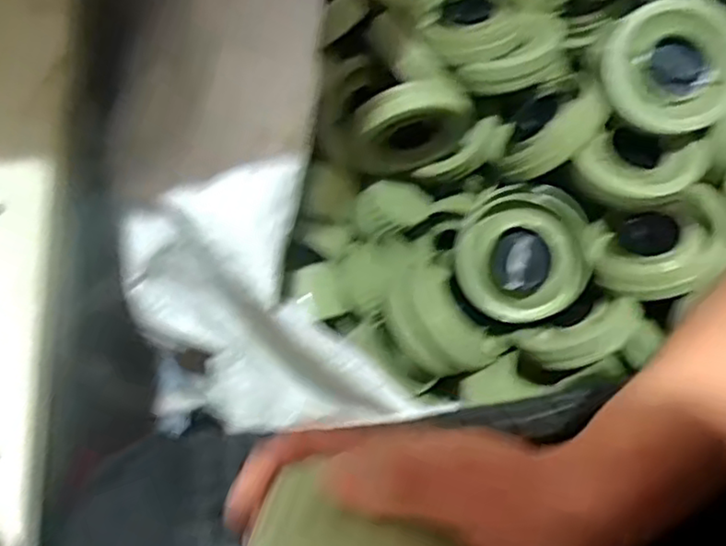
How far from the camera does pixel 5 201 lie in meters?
0.487

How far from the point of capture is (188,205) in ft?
1.832

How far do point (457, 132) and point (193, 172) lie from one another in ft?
1.052

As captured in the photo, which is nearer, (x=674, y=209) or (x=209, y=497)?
(x=209, y=497)

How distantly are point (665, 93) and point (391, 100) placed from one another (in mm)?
287

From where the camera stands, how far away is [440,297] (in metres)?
0.736

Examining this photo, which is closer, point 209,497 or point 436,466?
point 436,466

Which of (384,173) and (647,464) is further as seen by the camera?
(384,173)

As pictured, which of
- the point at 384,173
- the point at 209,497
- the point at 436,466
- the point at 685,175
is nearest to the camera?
the point at 436,466

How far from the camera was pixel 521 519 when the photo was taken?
0.245 meters

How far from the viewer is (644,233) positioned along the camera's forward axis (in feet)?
2.467

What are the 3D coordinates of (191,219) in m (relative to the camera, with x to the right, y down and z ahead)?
(-0.141, -0.044, 0.555)

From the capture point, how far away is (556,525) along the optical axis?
0.247m

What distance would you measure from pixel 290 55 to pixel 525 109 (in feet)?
0.971

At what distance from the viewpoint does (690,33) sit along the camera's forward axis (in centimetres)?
69.9

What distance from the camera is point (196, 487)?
0.377m

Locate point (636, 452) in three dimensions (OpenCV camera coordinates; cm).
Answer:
(10.9, 7.2, 27.1)

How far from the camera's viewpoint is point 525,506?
0.246 metres

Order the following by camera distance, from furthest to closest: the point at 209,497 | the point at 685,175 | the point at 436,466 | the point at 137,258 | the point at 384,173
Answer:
the point at 384,173, the point at 685,175, the point at 137,258, the point at 209,497, the point at 436,466

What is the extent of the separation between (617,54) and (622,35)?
0.067ft

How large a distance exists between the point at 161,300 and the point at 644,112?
1.705 feet

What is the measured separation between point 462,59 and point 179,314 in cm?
40.6

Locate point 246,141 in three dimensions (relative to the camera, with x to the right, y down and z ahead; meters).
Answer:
(-0.099, -0.112, 0.578)
